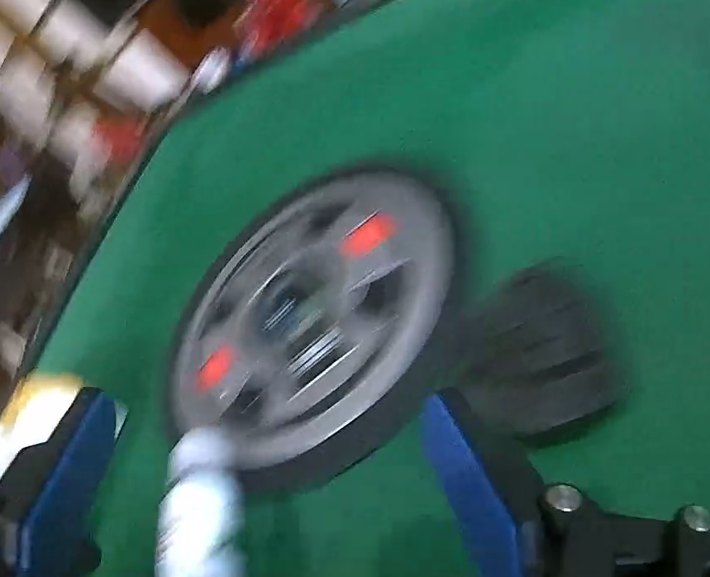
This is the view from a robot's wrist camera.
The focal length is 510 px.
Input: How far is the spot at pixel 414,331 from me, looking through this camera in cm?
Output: 24.4 centimeters
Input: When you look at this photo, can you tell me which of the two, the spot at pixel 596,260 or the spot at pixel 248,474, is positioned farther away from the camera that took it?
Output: The spot at pixel 248,474
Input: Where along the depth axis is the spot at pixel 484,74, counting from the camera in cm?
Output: 33.1 centimeters
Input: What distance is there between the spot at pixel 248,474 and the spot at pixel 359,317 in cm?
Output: 10.1 centimeters
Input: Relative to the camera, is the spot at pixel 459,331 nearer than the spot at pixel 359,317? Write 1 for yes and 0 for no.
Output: 1
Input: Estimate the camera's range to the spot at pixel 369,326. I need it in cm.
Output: 26.3 centimeters
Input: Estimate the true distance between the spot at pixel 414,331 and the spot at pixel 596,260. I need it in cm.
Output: 9.2 centimeters
